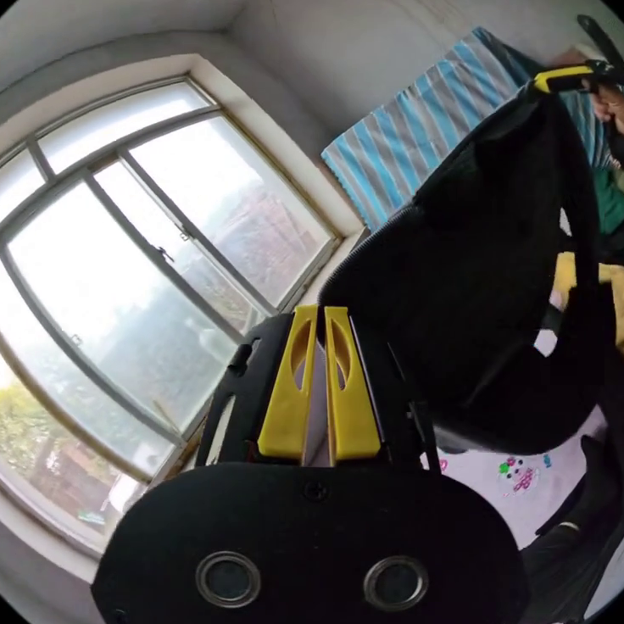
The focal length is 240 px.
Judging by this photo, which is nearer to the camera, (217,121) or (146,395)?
(146,395)

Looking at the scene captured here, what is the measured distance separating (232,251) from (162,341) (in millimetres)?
699

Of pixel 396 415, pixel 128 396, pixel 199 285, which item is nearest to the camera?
pixel 396 415

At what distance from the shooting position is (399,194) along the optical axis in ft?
4.75

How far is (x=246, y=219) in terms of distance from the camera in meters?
1.53

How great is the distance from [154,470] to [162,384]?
47.7 centimetres

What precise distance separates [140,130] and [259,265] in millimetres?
1249

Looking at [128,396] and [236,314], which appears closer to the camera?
[128,396]

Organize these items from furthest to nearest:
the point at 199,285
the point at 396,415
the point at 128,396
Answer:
the point at 199,285, the point at 128,396, the point at 396,415

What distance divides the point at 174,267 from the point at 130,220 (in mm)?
391

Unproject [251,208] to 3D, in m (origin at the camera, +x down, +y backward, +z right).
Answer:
(-0.735, -1.563, -0.428)

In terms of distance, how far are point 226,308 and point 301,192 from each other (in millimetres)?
1117

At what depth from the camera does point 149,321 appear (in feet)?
3.52

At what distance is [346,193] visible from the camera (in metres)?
1.72

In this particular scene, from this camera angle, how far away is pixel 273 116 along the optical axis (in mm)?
1379

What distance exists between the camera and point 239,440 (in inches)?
2.47

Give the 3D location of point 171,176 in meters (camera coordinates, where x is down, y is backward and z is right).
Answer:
(-0.857, -1.214, -0.889)

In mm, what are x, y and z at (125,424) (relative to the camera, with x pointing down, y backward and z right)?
(557, -885, -919)

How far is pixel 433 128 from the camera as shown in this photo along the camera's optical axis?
1.03 m

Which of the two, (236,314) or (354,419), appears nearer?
(354,419)

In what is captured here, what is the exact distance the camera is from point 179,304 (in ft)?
3.89

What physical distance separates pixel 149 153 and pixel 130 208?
0.42 meters

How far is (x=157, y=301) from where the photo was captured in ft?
3.65
